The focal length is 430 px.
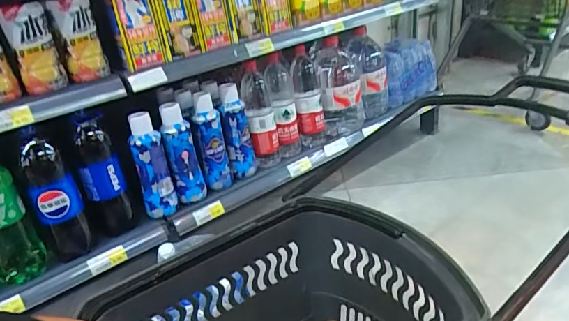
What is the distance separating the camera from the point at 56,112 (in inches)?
38.02

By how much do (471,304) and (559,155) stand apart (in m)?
1.44

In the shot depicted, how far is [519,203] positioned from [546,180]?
0.594ft

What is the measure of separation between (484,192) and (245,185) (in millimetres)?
764

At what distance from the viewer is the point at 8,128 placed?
2.866ft

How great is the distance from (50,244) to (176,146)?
377 mm

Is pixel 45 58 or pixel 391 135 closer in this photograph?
pixel 45 58

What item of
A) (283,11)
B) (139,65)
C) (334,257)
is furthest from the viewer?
(283,11)

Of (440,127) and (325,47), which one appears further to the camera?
(440,127)

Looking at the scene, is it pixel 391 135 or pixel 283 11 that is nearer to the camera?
pixel 283 11

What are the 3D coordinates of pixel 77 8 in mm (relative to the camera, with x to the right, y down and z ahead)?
(-441, -324, 917)

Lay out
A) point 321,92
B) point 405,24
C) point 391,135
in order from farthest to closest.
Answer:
point 405,24 > point 391,135 > point 321,92

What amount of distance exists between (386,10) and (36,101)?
1186mm

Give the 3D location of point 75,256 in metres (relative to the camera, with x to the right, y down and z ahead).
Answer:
(-0.495, 0.227, 1.020)

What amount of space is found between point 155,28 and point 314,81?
619 mm

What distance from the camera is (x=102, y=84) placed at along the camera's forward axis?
1.01m

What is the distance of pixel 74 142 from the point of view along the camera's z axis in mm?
1018

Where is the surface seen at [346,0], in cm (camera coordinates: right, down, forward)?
(19.8, -51.3, 137.8)

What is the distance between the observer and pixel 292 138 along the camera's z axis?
1414 millimetres

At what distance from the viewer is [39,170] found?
0.96m

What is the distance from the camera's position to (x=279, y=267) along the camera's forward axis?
0.76 m

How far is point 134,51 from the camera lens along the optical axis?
103.6 centimetres

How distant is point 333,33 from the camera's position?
4.753 ft
